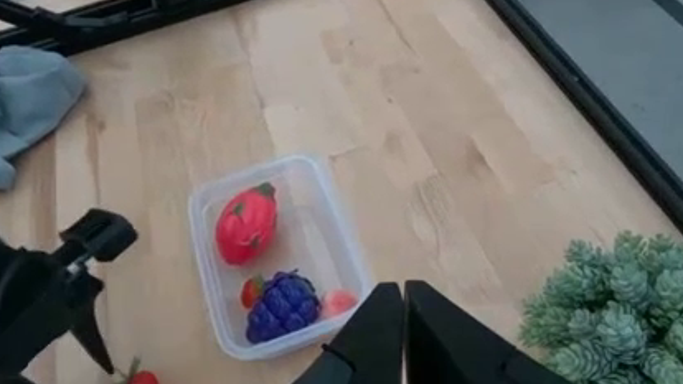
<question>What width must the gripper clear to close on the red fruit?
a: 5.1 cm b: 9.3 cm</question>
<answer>a</answer>
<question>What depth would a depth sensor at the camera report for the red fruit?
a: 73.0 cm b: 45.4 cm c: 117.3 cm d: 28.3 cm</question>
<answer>b</answer>
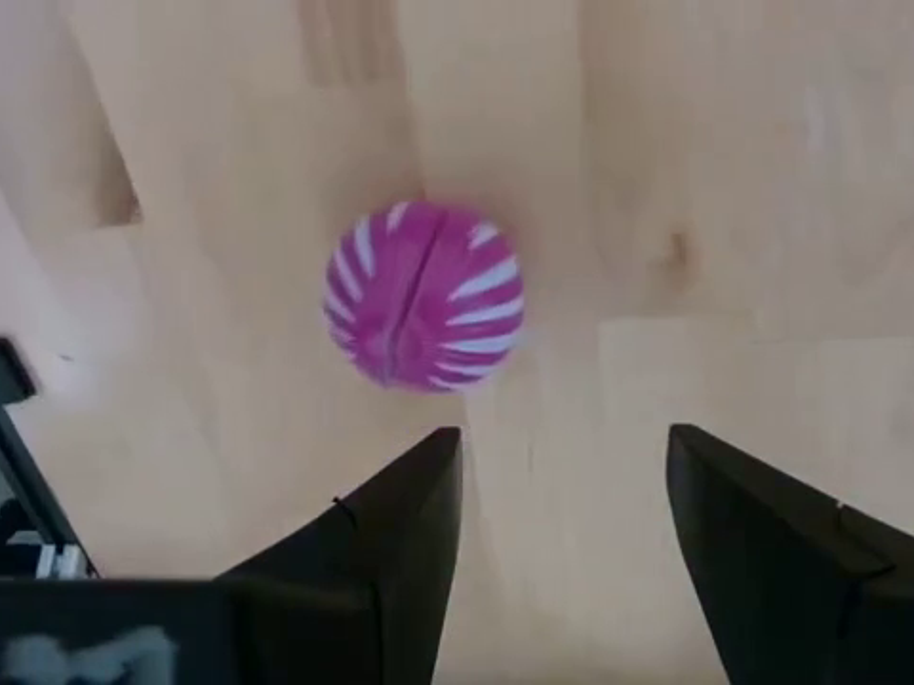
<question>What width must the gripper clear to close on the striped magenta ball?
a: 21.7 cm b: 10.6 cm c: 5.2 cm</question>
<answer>c</answer>
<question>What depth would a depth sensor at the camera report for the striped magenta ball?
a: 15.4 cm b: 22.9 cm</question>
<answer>a</answer>
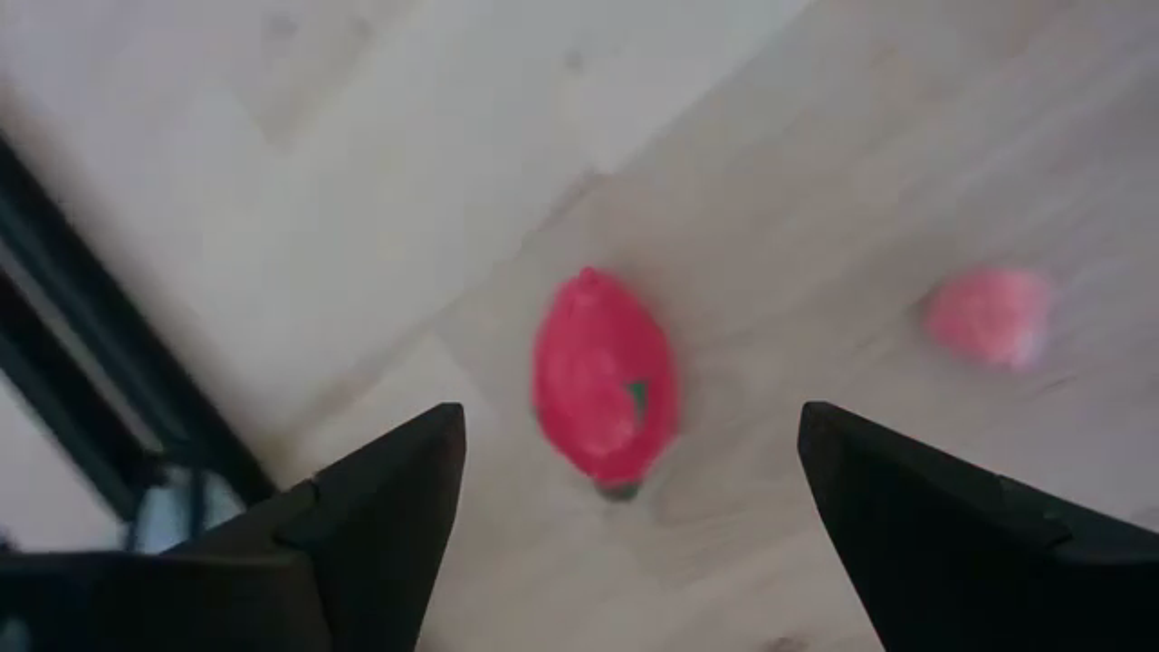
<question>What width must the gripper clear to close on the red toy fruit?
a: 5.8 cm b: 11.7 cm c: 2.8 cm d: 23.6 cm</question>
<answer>a</answer>
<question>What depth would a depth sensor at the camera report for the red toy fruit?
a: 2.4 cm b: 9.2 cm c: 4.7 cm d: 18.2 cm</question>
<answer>d</answer>
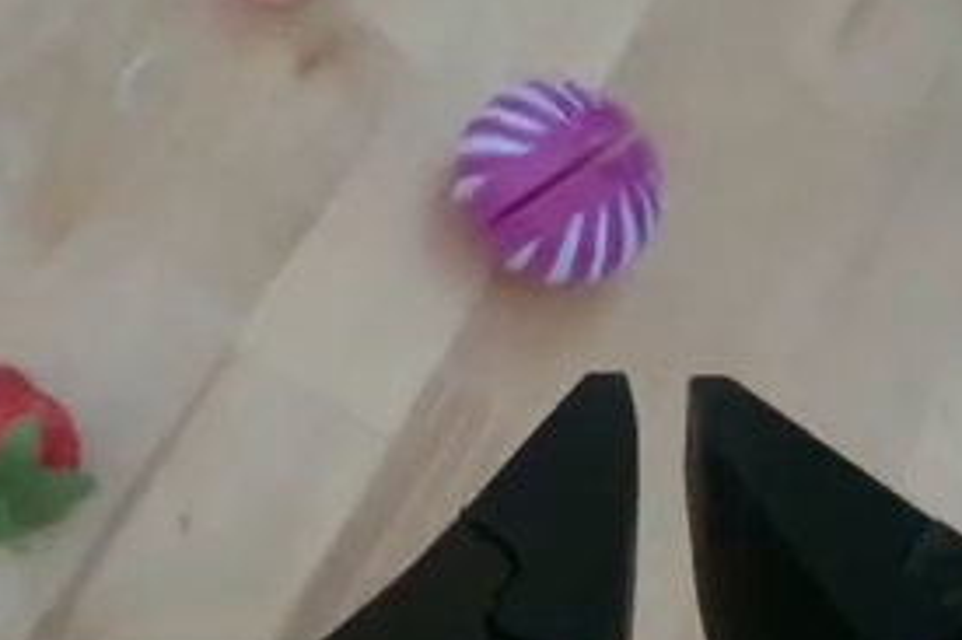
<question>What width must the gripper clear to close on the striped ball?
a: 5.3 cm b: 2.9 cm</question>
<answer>a</answer>
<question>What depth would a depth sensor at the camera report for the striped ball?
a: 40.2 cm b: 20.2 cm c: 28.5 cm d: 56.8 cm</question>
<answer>c</answer>
